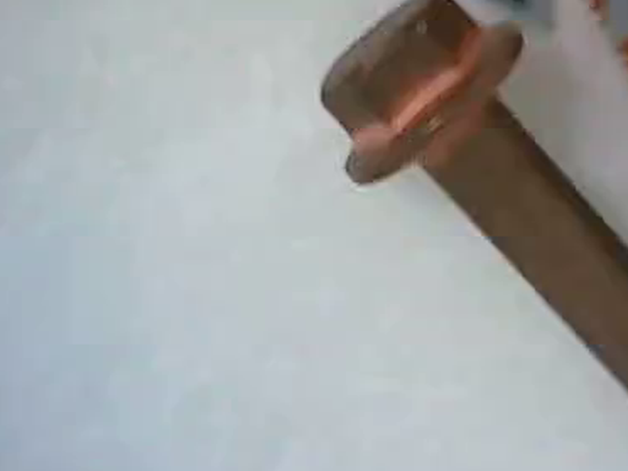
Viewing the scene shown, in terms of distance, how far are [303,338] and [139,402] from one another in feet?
0.118

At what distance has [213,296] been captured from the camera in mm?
167

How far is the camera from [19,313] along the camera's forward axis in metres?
0.166

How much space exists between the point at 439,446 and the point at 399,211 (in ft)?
0.166

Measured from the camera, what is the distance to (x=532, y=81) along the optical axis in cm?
17.9

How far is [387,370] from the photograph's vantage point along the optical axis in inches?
6.45

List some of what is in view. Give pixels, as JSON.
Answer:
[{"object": "loose bolt", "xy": [551, 233]}]

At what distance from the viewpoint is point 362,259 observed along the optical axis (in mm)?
169

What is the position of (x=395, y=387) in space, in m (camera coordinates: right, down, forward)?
(0.017, 0.032, 0.163)

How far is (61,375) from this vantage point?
164 mm

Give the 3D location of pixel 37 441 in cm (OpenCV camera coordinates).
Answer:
(-5.6, 4.2, 16.1)

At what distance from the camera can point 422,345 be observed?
0.541 ft

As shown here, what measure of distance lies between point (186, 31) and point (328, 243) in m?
0.061

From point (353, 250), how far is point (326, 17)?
0.188ft

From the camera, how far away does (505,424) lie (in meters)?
0.162
